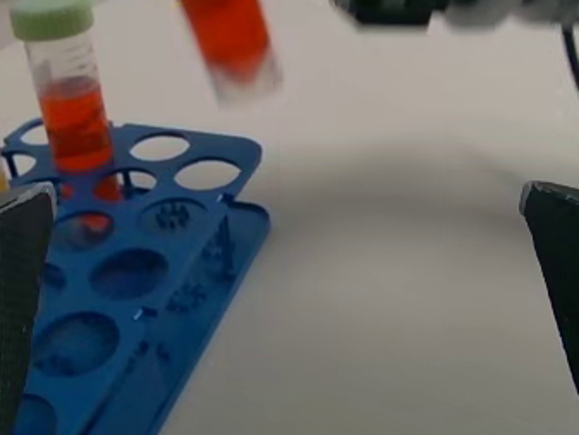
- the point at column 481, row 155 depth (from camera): 373 millimetres
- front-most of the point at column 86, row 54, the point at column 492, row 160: the point at column 86, row 54
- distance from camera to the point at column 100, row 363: 207 millimetres
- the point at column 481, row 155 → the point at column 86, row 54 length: 216 millimetres
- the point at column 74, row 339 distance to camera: 215 millimetres
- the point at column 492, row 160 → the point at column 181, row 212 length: 184 millimetres
